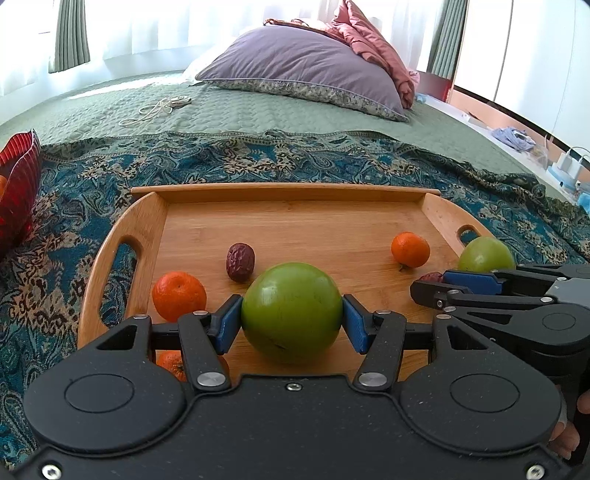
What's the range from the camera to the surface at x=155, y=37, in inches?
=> 41.9 inches
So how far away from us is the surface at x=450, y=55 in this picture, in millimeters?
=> 1238 millimeters
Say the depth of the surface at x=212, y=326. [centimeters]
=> 10.3 centimeters
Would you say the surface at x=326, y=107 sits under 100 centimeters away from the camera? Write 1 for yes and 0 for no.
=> 1
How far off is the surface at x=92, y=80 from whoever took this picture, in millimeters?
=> 1095 millimeters
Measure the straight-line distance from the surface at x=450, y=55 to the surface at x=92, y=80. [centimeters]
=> 216.4 centimeters
